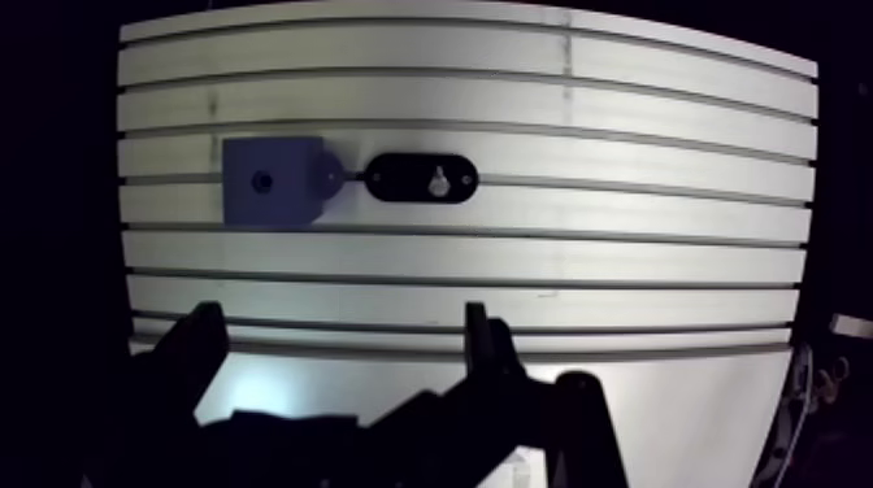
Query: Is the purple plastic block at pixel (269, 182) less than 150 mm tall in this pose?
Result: yep
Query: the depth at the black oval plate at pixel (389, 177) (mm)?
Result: 452
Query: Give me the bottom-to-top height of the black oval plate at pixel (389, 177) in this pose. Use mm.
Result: 23
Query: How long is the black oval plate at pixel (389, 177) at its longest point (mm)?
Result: 105
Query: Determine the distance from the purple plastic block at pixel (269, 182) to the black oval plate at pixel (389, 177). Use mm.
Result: 110
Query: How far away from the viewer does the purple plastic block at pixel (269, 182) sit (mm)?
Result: 407
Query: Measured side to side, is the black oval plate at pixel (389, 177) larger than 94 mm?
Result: nope
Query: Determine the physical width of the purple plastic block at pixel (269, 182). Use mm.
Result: 73
